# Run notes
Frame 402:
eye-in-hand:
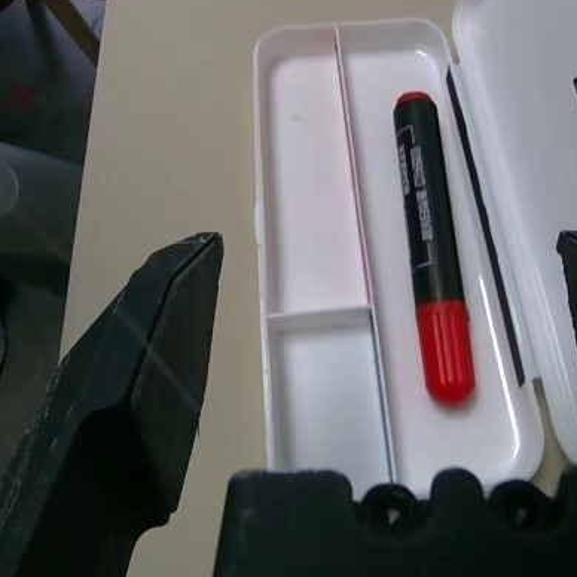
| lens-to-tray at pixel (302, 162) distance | 9.5 in |
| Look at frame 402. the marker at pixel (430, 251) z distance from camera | 8.2 in |
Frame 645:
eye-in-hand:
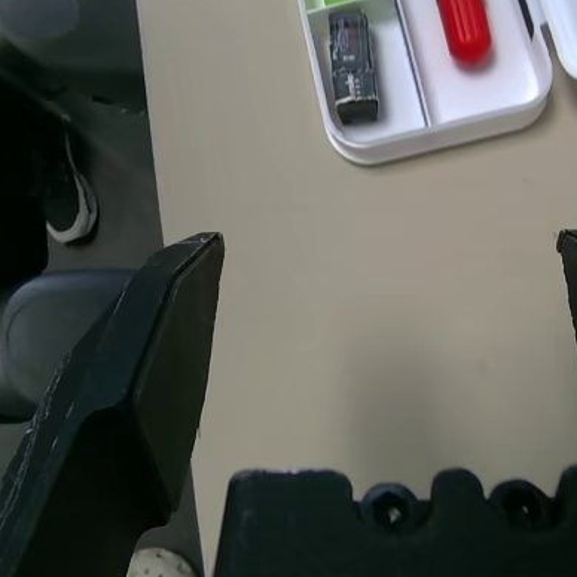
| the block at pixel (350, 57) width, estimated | 0.7 in |
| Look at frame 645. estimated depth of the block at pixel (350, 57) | 8.9 in |
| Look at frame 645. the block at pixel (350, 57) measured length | 1.8 in |
